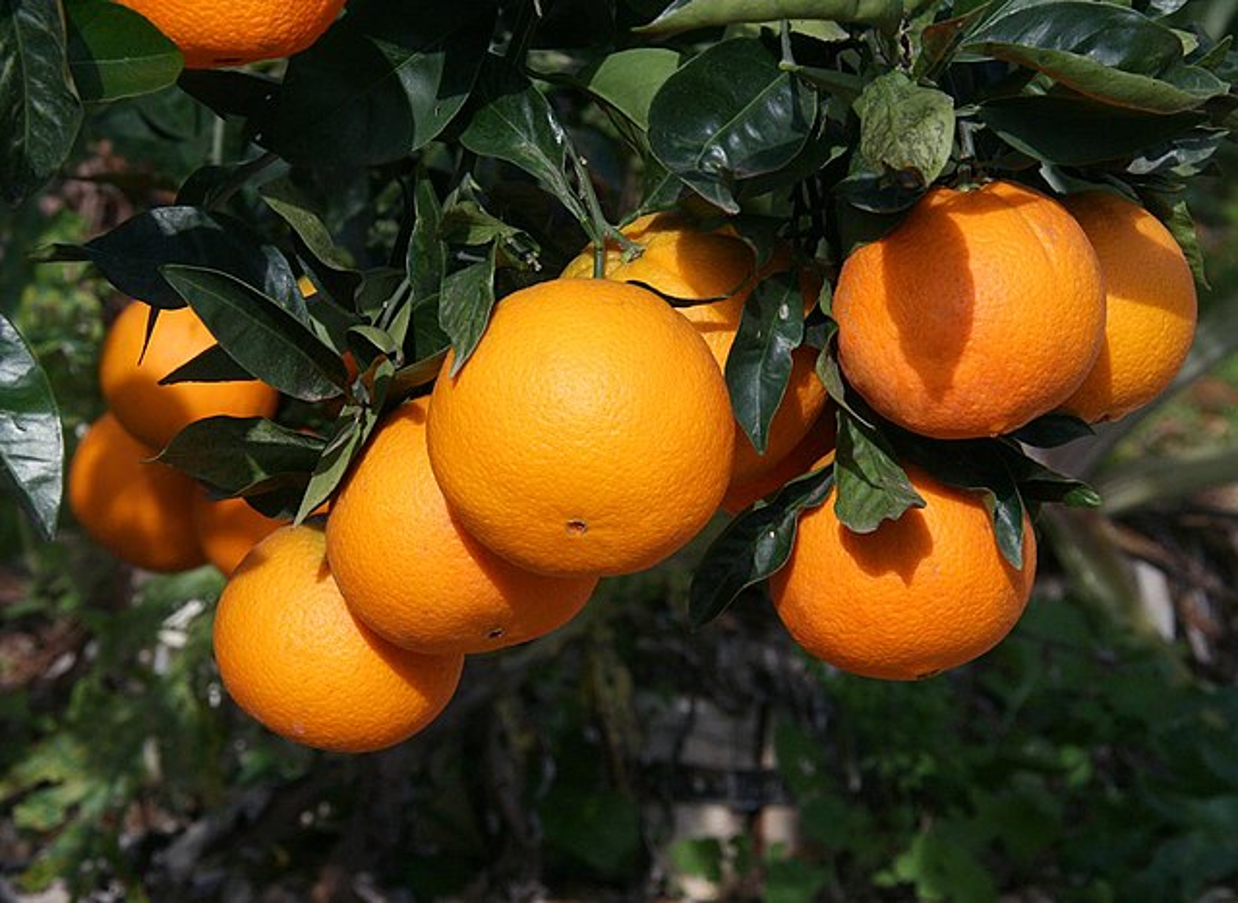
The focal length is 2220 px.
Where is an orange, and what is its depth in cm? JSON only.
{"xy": [583, 430], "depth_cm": 59.4}
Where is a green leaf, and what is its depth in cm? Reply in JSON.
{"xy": [260, 333], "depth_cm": 64.2}
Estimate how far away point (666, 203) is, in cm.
65.5
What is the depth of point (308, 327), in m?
0.653
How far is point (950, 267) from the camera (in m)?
0.603
